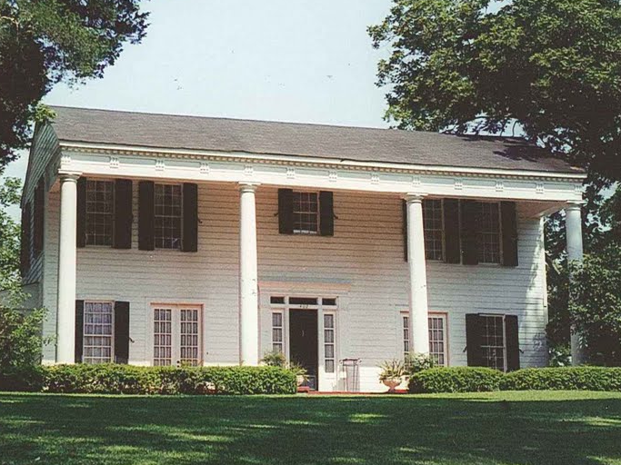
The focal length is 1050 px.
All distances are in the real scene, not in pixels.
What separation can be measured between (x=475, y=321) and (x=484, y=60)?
8.33 meters

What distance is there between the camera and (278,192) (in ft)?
88.0

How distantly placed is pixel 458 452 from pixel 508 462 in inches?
23.5

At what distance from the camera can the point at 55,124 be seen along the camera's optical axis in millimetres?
24842

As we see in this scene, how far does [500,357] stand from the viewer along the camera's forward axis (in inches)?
1105

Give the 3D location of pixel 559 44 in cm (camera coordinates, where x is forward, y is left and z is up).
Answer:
(3018, -709, 534)

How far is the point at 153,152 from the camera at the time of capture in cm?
2409

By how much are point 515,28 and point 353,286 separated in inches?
374

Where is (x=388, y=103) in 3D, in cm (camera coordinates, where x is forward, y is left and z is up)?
(3658, -270, 448)

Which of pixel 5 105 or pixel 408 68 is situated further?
pixel 408 68

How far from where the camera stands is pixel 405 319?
91.1 ft

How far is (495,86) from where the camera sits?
32078mm

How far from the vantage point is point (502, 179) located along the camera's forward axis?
89.0 ft

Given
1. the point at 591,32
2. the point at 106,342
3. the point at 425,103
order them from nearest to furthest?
the point at 106,342
the point at 591,32
the point at 425,103

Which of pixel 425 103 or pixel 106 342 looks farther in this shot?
pixel 425 103

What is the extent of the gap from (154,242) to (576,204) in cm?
1109

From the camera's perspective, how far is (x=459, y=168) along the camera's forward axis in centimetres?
2667

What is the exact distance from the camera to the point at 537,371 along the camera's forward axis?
82.5 feet

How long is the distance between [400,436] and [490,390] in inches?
534

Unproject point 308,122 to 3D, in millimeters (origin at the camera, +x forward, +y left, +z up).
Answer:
(29701, 52, 3108)

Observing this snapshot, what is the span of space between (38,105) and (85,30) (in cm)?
370

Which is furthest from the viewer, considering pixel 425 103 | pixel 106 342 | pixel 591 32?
pixel 425 103
